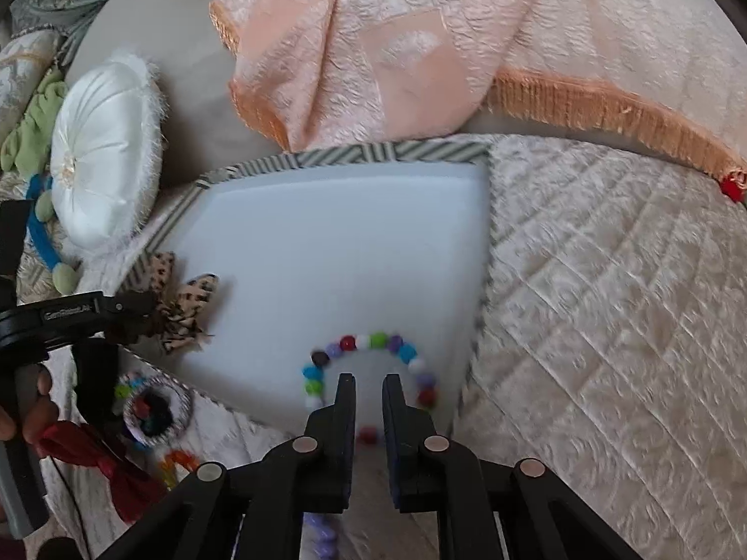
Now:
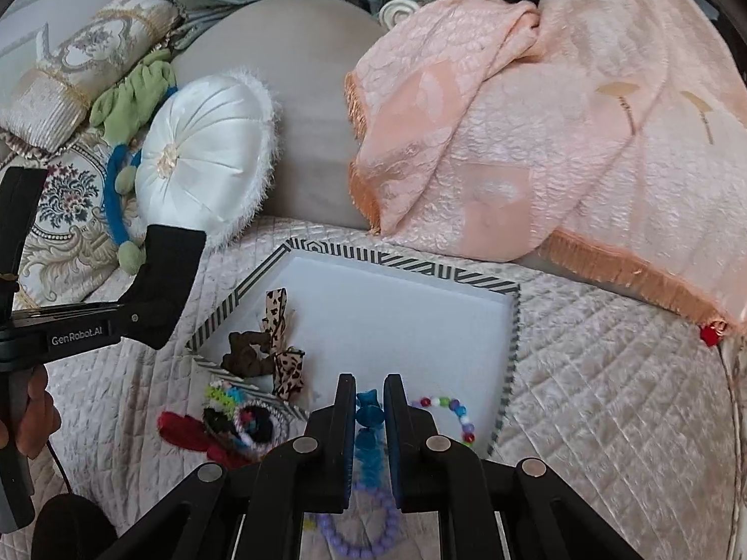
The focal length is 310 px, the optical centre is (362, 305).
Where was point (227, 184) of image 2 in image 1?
[119, 163]
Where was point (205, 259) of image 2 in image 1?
[123, 250]
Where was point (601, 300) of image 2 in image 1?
[592, 153]
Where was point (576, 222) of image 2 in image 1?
[523, 56]
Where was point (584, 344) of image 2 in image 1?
[589, 206]
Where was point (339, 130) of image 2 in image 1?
[219, 61]
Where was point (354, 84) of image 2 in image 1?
[219, 10]
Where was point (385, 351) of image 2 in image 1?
[293, 280]
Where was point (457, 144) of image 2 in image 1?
[343, 17]
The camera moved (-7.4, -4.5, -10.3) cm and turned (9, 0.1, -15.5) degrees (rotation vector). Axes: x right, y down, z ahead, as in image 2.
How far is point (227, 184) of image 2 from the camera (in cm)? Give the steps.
In image 1: (119, 163)
Lens distortion: too large to triangulate
Depth by eye ≈ 44.8 cm
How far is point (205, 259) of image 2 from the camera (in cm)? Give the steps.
In image 1: (123, 250)
Lens distortion: too large to triangulate
Depth by eye ≈ 50.8 cm
